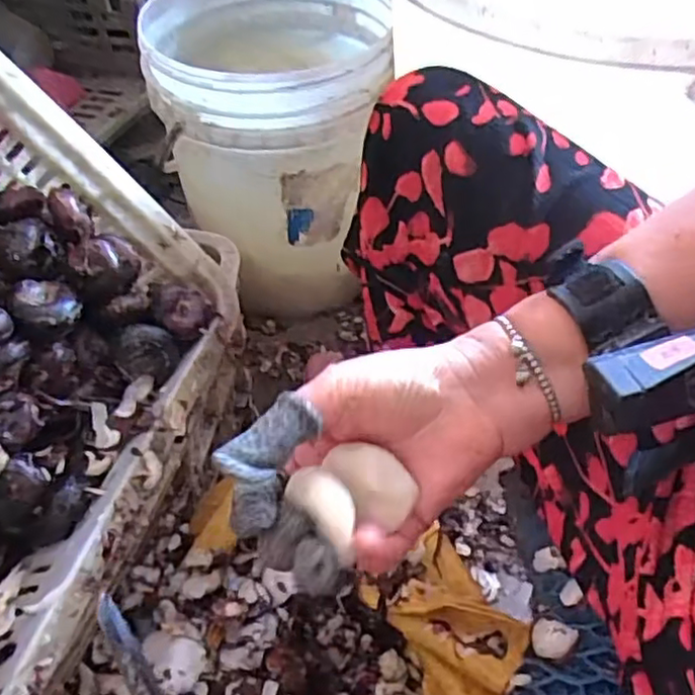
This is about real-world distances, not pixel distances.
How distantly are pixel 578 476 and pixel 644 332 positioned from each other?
156mm

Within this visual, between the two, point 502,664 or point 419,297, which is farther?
point 419,297

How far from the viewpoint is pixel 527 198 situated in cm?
43.4

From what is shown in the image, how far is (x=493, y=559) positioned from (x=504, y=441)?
0.470 meters

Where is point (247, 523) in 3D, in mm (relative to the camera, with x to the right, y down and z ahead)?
(-41, 72, 290)

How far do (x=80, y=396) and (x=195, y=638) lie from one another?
0.630 feet

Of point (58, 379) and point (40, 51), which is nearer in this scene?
point (58, 379)

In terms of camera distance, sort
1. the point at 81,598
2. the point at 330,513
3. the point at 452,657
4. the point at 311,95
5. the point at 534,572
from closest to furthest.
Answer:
1. the point at 330,513
2. the point at 81,598
3. the point at 534,572
4. the point at 452,657
5. the point at 311,95

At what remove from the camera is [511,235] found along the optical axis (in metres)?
0.438

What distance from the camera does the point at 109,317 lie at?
514 millimetres

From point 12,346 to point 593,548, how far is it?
1.257 feet

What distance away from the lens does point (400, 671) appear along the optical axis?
584 millimetres

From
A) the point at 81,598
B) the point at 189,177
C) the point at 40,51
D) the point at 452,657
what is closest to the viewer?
the point at 81,598

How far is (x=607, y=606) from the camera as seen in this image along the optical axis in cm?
38.6

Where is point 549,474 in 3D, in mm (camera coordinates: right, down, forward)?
(130, 81, 447)

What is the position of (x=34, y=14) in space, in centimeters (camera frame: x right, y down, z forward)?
(-55.3, -59.0, 121.9)

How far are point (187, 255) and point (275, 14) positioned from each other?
0.538m

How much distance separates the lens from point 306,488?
11.98 inches

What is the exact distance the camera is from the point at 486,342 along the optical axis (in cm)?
32.5

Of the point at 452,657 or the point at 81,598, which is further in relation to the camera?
the point at 452,657

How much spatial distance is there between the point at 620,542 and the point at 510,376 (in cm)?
14.9

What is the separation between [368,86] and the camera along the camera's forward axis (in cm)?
74.0

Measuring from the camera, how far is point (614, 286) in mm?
311
